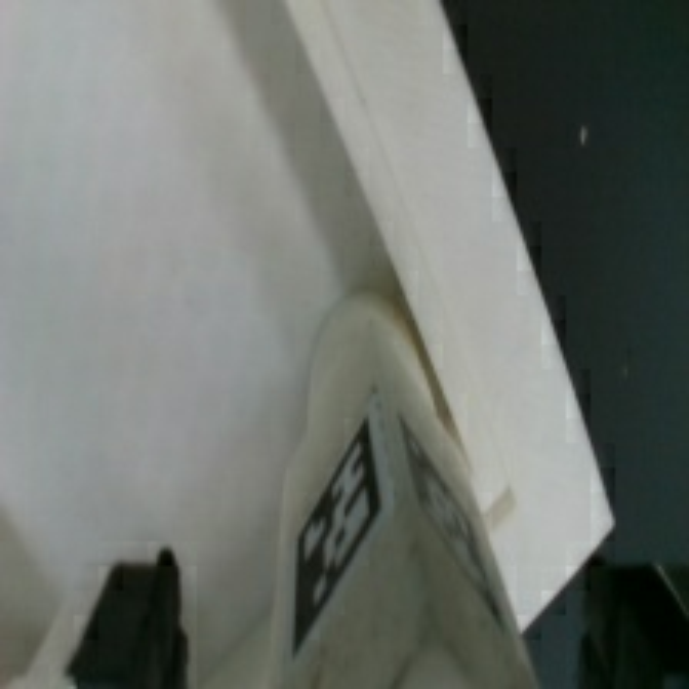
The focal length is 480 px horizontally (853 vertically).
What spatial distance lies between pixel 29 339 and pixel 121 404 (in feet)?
0.088

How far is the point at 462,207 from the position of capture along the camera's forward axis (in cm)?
11.2

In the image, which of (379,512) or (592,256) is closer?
(379,512)

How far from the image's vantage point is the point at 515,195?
0.140 m

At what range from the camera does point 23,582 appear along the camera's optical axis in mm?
152

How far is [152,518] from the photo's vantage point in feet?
0.492

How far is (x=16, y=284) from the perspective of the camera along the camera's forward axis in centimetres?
13.6

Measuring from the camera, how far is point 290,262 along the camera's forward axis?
13.9cm

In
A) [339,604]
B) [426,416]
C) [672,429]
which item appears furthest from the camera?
[672,429]

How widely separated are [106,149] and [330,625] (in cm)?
10.1

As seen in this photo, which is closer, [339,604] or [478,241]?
[339,604]

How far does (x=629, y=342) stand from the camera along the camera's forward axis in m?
0.150

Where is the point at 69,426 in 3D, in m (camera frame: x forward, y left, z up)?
(0.144, 0.083, -0.014)

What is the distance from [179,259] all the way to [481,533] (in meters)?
0.091

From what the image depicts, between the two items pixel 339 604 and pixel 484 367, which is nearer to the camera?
pixel 339 604

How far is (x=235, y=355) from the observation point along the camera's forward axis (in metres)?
0.142

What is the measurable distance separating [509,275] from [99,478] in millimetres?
122

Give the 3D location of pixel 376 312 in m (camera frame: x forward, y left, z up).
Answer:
(0.132, -0.007, 0.004)

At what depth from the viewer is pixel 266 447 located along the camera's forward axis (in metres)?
0.148

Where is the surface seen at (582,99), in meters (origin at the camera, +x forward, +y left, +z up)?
(0.137, -0.066, 0.038)

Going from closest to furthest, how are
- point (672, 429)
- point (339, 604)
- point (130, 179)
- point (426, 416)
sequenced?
point (339, 604), point (426, 416), point (130, 179), point (672, 429)

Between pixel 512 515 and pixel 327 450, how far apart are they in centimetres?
5.4
